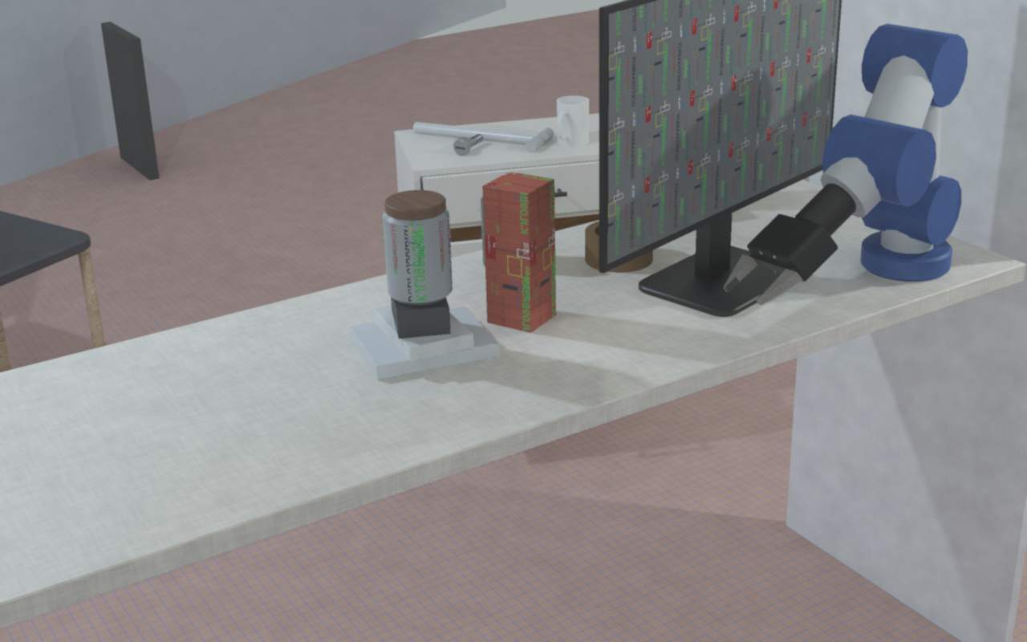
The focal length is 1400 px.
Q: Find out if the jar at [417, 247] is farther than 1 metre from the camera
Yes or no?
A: Yes
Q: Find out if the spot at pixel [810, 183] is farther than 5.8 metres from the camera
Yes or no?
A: No
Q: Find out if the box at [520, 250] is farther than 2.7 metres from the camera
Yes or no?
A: No
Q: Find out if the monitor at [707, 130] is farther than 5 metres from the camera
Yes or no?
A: No
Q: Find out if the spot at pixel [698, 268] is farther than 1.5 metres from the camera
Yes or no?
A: Yes
